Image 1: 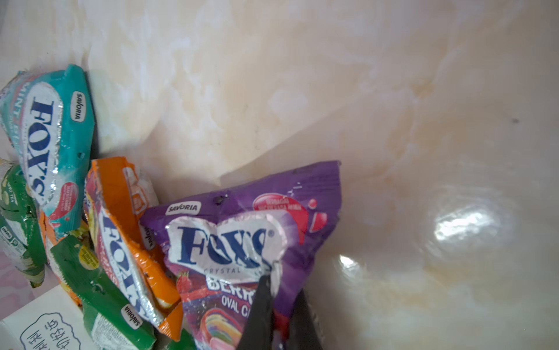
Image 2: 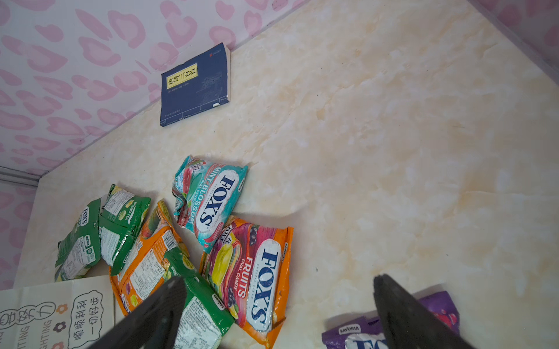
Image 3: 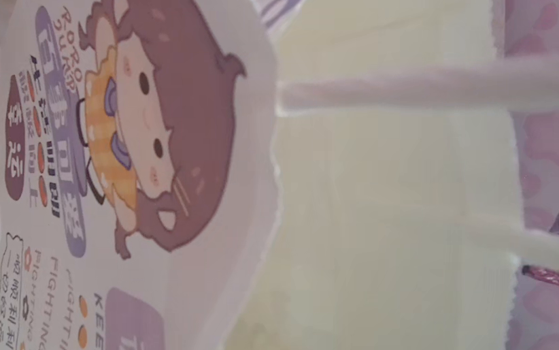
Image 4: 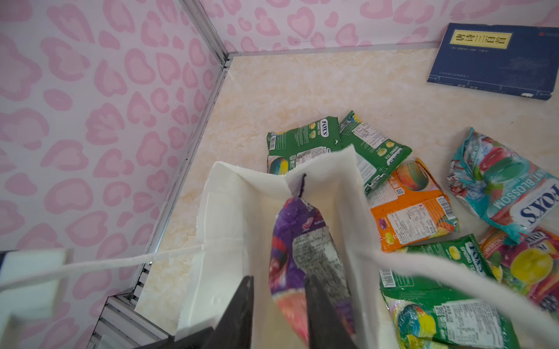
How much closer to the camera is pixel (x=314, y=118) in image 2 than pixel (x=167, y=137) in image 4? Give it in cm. 24.3 cm.
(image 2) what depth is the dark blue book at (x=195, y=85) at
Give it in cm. 43.5 cm.
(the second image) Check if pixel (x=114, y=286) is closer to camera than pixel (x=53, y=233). Yes.
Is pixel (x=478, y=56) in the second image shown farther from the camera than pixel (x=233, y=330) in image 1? Yes.
